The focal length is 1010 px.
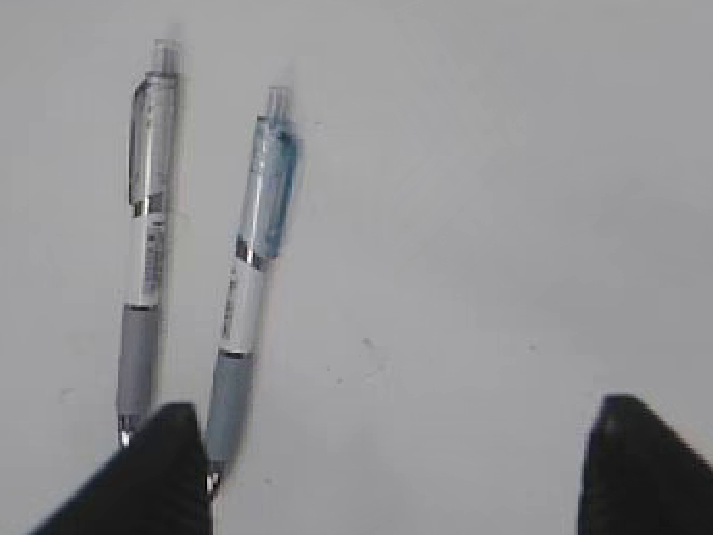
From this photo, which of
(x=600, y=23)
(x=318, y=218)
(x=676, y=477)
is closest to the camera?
(x=676, y=477)

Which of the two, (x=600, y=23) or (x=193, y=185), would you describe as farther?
(x=193, y=185)

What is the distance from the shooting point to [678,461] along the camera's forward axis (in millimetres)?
100

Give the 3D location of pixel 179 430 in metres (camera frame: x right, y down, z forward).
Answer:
(-0.019, 0.017, 0.111)

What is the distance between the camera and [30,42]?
0.377 metres

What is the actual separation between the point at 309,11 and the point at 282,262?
0.089m

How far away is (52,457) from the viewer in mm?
395

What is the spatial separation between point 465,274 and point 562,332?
3.9cm

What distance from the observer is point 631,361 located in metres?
0.342

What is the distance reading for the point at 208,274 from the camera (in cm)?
37.2

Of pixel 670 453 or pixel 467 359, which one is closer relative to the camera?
pixel 670 453

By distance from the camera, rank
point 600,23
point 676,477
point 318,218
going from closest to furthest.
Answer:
point 676,477 → point 600,23 → point 318,218

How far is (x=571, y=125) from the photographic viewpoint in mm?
337

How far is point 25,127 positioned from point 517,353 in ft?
0.649

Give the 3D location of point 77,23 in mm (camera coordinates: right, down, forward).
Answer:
(-101, -89, 372)

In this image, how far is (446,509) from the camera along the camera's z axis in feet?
1.189

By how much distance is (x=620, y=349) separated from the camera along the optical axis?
0.342m

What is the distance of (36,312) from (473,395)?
166mm

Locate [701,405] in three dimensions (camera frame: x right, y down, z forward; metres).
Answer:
(0.115, 0.046, 0.338)

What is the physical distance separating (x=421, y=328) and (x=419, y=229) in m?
0.035

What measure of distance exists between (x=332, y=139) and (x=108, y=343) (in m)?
0.114

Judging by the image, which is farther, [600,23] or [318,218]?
[318,218]

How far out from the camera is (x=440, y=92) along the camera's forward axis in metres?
0.345
